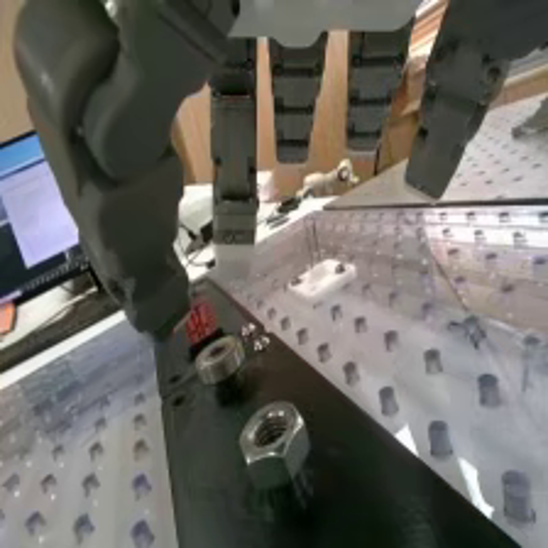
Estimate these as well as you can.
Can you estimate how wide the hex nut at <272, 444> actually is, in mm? Around 19 mm.
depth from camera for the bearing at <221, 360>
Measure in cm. Around 15.0 cm.
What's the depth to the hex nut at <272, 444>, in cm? Around 9.2 cm.
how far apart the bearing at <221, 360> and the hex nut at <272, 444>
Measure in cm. Around 6.2 cm.
